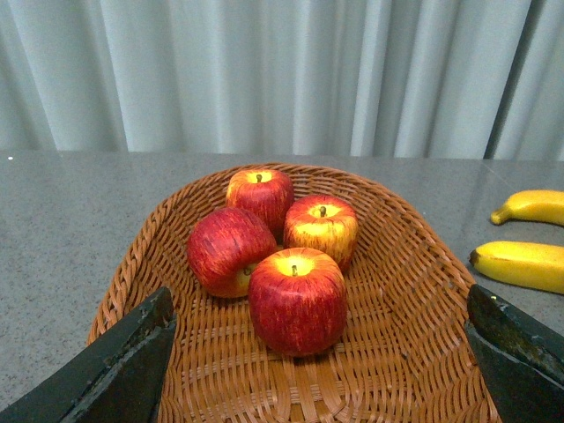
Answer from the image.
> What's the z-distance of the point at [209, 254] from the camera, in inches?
about 10.3 inches
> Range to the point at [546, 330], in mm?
about 79 millimetres
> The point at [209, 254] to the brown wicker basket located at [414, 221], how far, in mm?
about 174 millimetres
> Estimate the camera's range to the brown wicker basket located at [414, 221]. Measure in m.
about 0.301 metres
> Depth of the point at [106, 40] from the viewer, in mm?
about 557 millimetres
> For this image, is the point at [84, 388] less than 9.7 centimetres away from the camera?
yes
